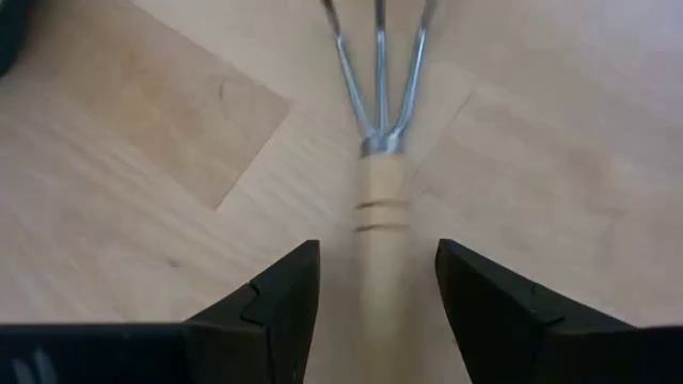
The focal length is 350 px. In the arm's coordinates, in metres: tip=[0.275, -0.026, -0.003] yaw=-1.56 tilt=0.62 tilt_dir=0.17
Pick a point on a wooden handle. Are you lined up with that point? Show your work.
Wooden handle: pixel (382, 206)
Where the gripper would land if lowered straight down: (377, 255)
Offset right in the picture ≈ 0.002 m
Offset up in the picture ≈ 0.016 m
Picture right, in the arm's axes = (cos(yaw), sin(yaw)) = (cos(-1.56), sin(-1.56)) = (0.011, -1.000)
Picture up, in the arm's axes = (-sin(yaw), cos(yaw)) = (1.000, 0.011)
Move = offset right × picture right + offset up × picture up = 0.002 × (0.011, -1.000) + 0.016 × (1.000, 0.011) = (0.016, -0.002) m
New position = tip + move = (0.275, -0.026) + (0.016, -0.002) = (0.291, -0.028) m
Distance to move = √(0.016² + (-0.002)²) = 0.016 m
Lined up (within 0.02 m)? 0.016 < 0.02, so yes
